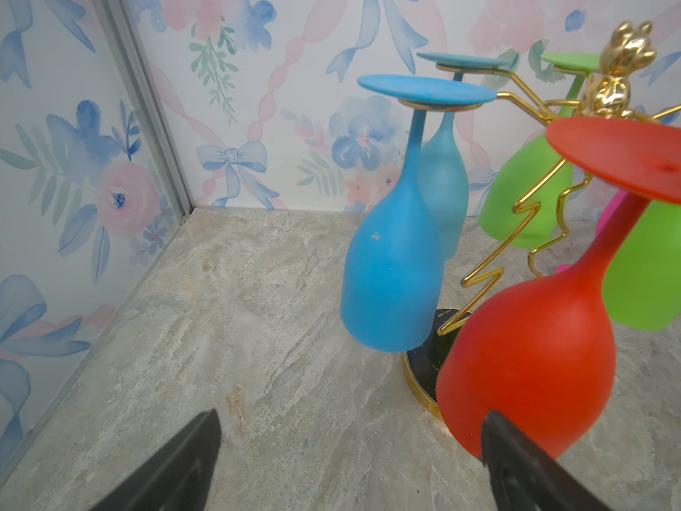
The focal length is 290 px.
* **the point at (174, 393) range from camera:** 13 inches.
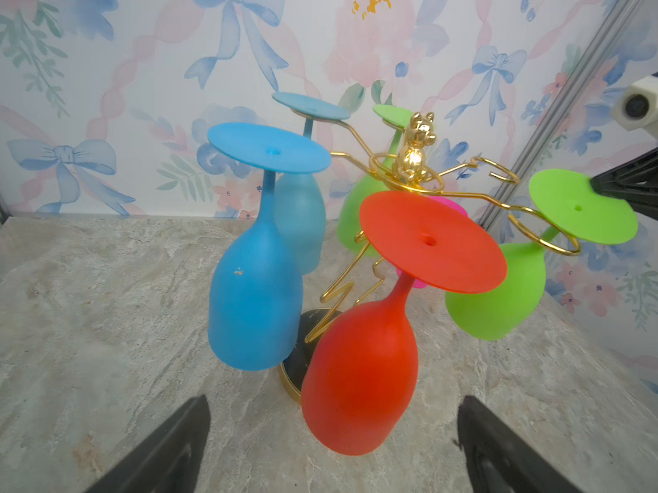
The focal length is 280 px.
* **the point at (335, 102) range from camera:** 23 inches.
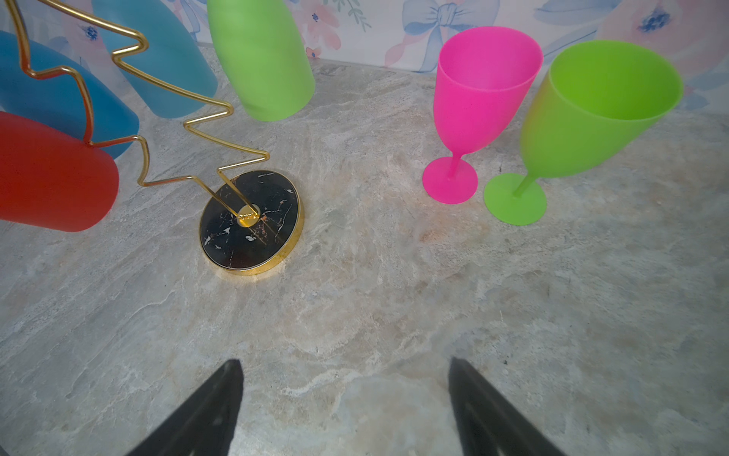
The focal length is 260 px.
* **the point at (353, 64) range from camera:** 20 inches.
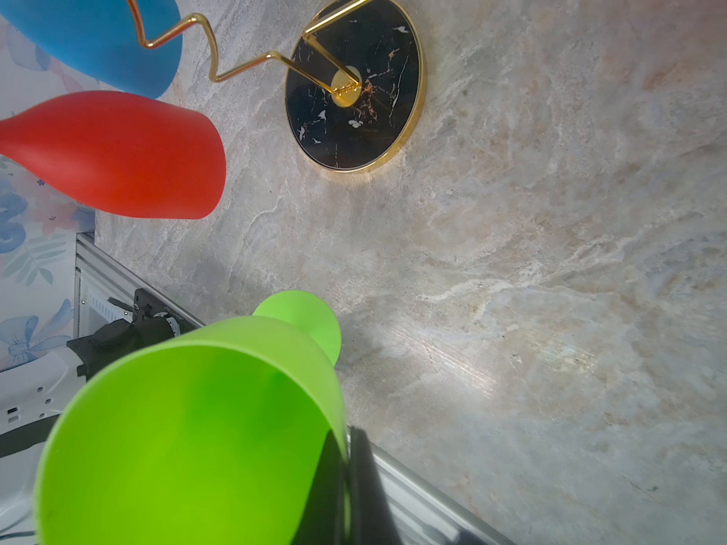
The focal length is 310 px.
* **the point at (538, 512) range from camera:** 13 inches.
